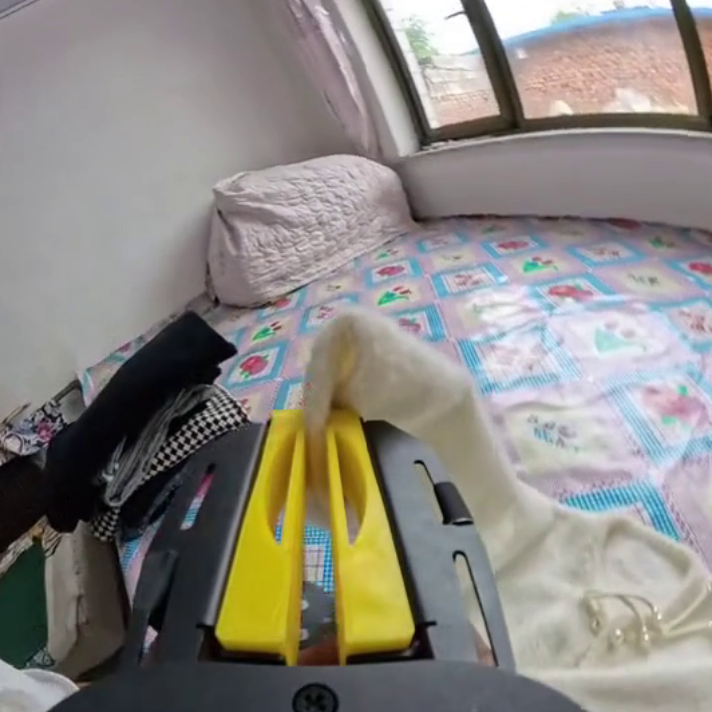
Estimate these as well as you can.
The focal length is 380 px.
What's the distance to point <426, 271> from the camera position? 4.9 feet.
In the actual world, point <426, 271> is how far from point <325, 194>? 2.3 feet.
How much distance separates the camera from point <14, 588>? 4.0 feet.
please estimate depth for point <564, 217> 5.2 feet.
